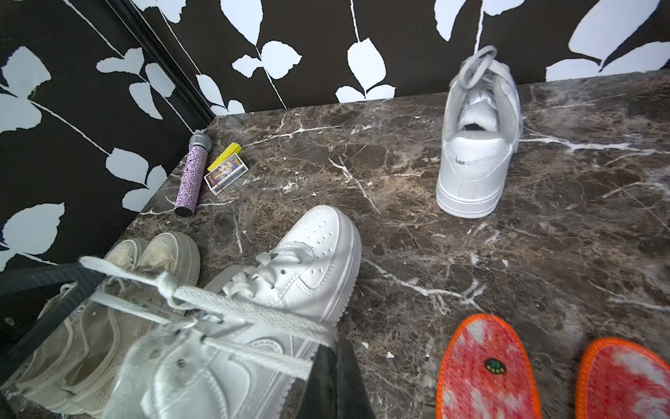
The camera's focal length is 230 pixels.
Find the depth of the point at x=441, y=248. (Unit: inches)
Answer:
Roughly 11.9 inches from the viewpoint.
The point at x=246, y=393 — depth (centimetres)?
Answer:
Looks like 12.9 centimetres.
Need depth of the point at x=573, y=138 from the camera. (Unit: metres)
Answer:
0.326 metres from the camera.
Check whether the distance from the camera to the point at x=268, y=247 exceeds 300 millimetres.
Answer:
Yes.
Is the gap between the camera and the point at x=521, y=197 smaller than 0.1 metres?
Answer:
No.
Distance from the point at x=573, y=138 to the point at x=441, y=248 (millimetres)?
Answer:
Just about 242 millimetres.
